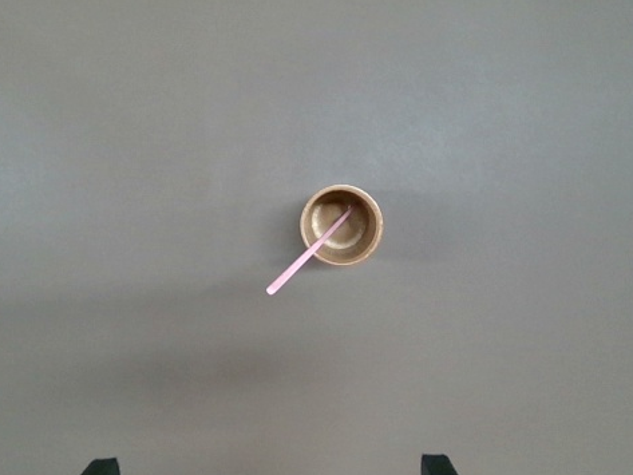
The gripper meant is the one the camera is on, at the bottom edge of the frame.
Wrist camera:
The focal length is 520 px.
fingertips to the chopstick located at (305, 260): 0.443 metres
